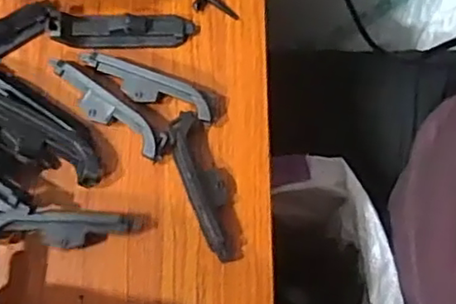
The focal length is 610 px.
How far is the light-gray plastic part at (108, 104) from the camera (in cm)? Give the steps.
Edge pixels: (50, 62), (165, 145)
True size ≈ 7.2 cm
Size in pixels = √((165 - 50)² + (145 - 62)²) = 142 px
Distance = focal length × true size / size in pixels = 610 × 7.2 / 142 = 30.9 cm
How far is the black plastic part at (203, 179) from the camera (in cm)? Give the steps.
Edge pixels: (178, 117), (232, 257)
True size ≈ 7.5 cm
Size in pixels = √((232 - 178)² + (257 - 117)²) = 150 px
Distance = focal length × true size / size in pixels = 610 × 7.5 / 150 = 30.5 cm
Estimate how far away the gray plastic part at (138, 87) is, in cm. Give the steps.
Edge pixels: (81, 61), (210, 105)
True size ≈ 7.1 cm
Size in pixels = √((210 - 81)² + (105 - 61)²) = 136 px
Distance = focal length × true size / size in pixels = 610 × 7.1 / 136 = 31.8 cm
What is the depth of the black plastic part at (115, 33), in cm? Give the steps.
Edge pixels: (57, 28), (197, 32)
True size ≈ 7.5 cm
Size in pixels = √((197 - 57)² + (32 - 28)²) = 140 px
Distance = focal length × true size / size in pixels = 610 × 7.5 / 140 = 32.7 cm
